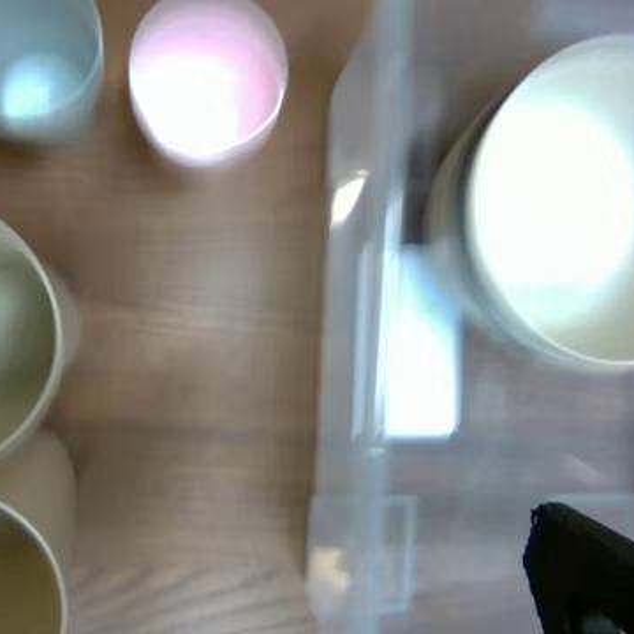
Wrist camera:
**Question:** How far forward until the jaws are level with the container at (469,432)? Roughly is fine. Spell it out.
**Answer:** Ten inches.

**Question:** For alignment with the container at (469,432), would you move the gripper left or right?
**Answer:** Right.

